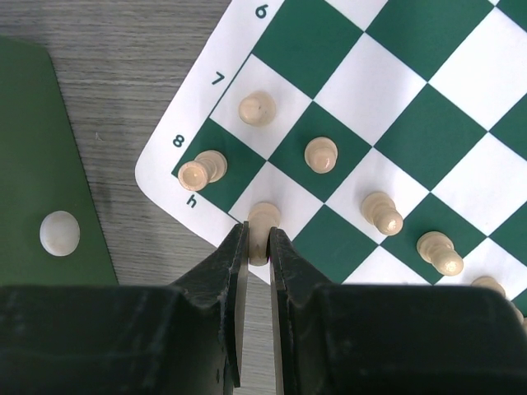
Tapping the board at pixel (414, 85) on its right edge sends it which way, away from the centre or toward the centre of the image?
toward the centre
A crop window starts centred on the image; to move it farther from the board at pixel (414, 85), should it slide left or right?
left
